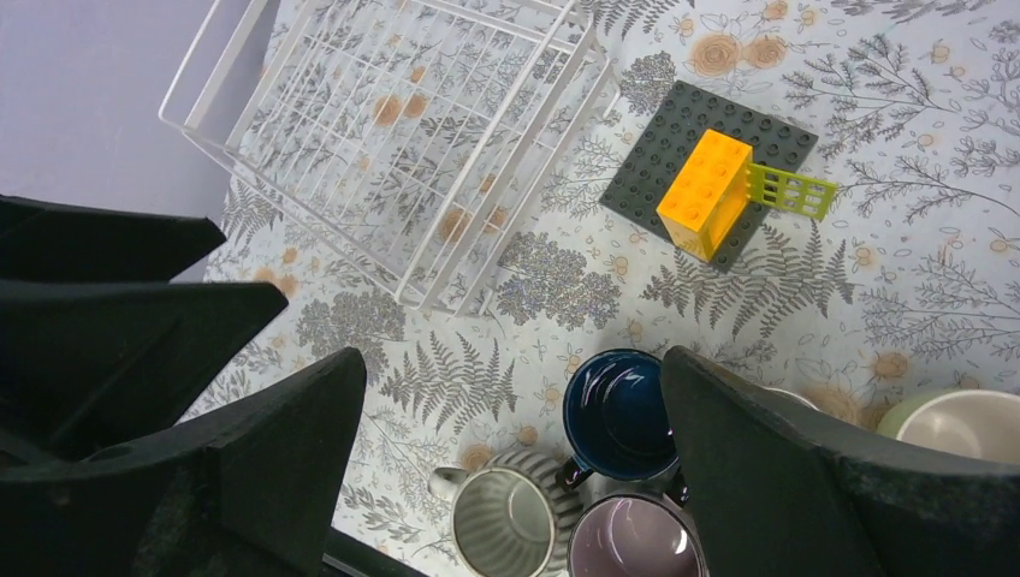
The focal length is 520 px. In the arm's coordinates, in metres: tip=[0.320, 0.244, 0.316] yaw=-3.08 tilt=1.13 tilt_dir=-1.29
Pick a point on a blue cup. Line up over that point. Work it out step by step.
Blue cup: at (614, 408)
Where the gripper would land: (677, 386)
Offset right in the image ≈ -0.051 m
Offset up in the image ≈ -0.018 m
Image right, in the arm's axes = (cos(yaw), sin(yaw)) = (cos(-3.08), sin(-3.08)) = (-0.998, -0.062)
Image up, in the arm's axes = (-sin(yaw), cos(yaw)) = (0.062, -0.998)
Move = offset right * image right + offset up * image up = -0.051 * (-0.998, -0.062) + (-0.018) * (0.062, -0.998) = (0.050, 0.021) m
Goal = tip + move = (0.320, 0.244) + (0.050, 0.021) = (0.370, 0.265) m
Length of the move = sqrt(0.050^2 + 0.021^2) = 0.054 m
Lined up to begin with (within 0.02 m)? 0.054 >= 0.02, so no
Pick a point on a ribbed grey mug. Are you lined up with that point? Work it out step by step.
Ribbed grey mug: at (515, 516)
Where the gripper would land: (677, 386)
Offset right in the image ≈ -0.144 m
Offset up in the image ≈ -0.111 m
Image right, in the arm's axes = (cos(yaw), sin(yaw)) = (cos(-3.08), sin(-3.08)) = (-0.998, -0.062)
Image up, in the arm's axes = (-sin(yaw), cos(yaw)) = (0.062, -0.998)
Move = offset right * image right + offset up * image up = -0.144 * (-0.998, -0.062) + (-0.111) * (0.062, -0.998) = (0.137, 0.120) m
Goal = tip + move = (0.320, 0.244) + (0.137, 0.120) = (0.457, 0.364) m
Length of the move = sqrt(0.137^2 + 0.120^2) = 0.182 m
Lined up (within 0.02 m)? 0.182 >= 0.02, so no
